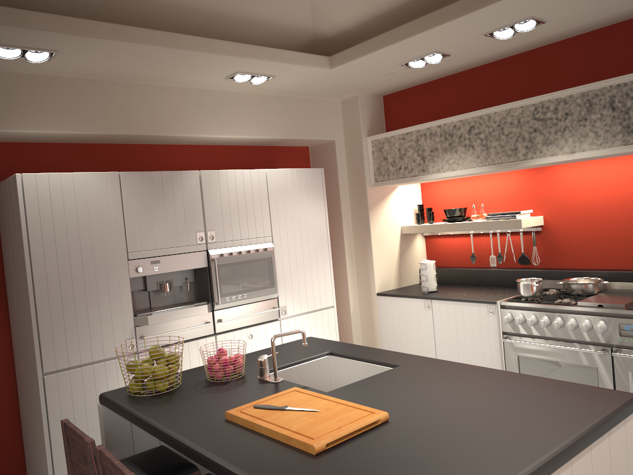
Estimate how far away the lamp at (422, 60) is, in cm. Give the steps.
Opposite edges: (404, 66), (449, 54)
Actual size ≈ 36.7 cm
Size in pixels = √((449 - 404)² + (66 - 54)²) = 47 px
Focal length ≈ 550 px
Depth = focal length · actual size / size in pixels = 550 · 36.7 / 47 = 429.5 cm
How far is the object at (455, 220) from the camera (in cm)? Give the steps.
Opposite edges: (442, 221), (466, 220)
Actual size ≈ 23.8 cm
Size in pixels = √((466 - 442)² + (221 - 220)²) = 24 px
Depth = focal length · actual size / size in pixels = 550 · 23.8 / 24 = 545.4 cm
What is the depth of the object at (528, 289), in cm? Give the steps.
Opposite edges: (517, 288), (543, 288)
Actual size ≈ 20.9 cm
Size in pixels = 543 - 517 = 26 px
Depth = focal length · actual size / size in pixels = 550 · 20.9 / 26 = 442.1 cm
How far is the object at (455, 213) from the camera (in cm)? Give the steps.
Opposite edges: (445, 214), (466, 212)
Actual size ≈ 21.7 cm
Size in pixels = √((466 - 445)² + (214 - 212)²) = 21 px
Depth = focal length · actual size / size in pixels = 550 · 21.7 / 21 = 568.3 cm
